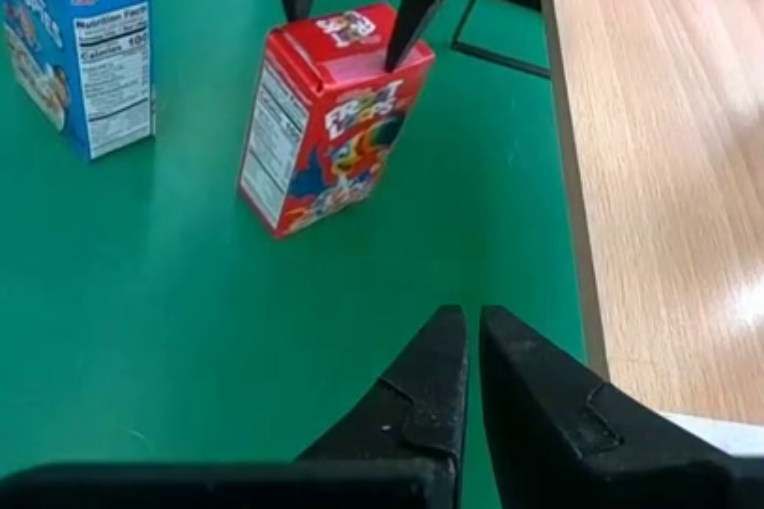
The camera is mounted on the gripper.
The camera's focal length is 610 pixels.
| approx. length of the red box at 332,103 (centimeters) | 13 |
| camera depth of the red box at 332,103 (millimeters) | 273 |
